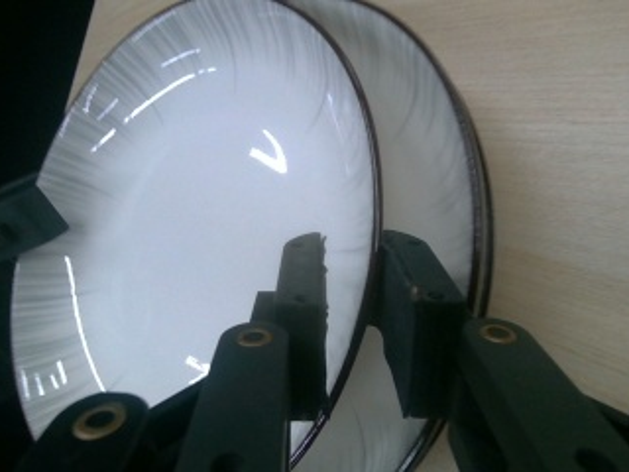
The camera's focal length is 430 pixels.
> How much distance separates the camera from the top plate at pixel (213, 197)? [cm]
Approximately 18.9 centimetres
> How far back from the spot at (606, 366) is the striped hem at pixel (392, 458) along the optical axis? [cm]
I don't see the striped hem anywhere in the frame.
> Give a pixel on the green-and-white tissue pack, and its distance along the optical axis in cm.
The camera can't see the green-and-white tissue pack from here.
